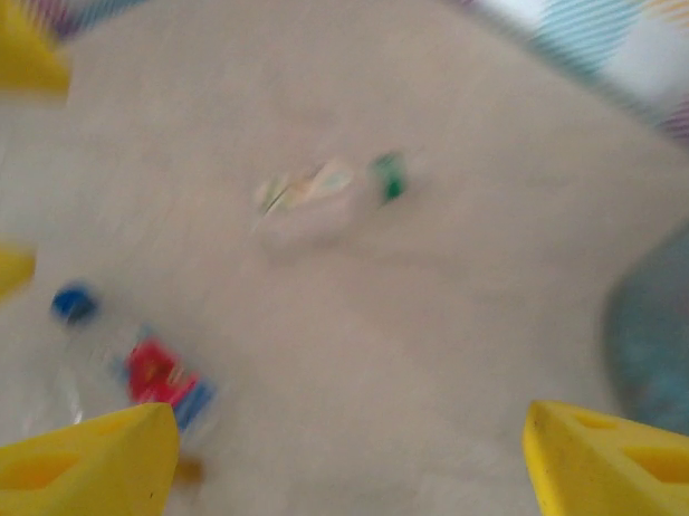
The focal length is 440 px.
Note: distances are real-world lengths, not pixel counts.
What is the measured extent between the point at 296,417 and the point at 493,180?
0.285 metres

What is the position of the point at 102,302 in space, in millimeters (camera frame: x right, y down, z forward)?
(-214, 39, 383)

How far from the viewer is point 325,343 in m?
0.362

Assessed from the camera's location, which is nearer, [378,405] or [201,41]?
[378,405]

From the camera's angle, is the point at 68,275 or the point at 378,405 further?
the point at 68,275

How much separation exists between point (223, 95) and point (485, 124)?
286 mm

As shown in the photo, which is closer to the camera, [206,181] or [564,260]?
[564,260]

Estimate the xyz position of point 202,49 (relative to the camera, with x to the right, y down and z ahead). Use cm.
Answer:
(-16.9, -24.8, 51.9)

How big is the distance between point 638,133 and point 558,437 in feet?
1.584

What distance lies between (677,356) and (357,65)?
0.412 metres

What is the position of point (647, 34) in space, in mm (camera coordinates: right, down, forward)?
(296, -219, 429)

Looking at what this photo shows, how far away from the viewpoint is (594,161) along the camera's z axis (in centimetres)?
43.6

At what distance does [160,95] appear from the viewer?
48.9cm

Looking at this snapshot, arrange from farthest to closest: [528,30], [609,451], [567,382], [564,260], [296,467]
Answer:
[528,30], [564,260], [567,382], [296,467], [609,451]

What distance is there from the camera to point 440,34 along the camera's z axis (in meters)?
0.521

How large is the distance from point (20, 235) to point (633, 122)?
24.66 inches

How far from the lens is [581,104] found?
1.537 feet

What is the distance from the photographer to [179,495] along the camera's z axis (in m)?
0.315

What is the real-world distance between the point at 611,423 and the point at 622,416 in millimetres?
310

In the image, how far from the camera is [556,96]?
1.555ft

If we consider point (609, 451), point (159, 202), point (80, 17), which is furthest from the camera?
point (80, 17)

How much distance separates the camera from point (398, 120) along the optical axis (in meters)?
0.465

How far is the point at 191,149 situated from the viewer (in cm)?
45.5
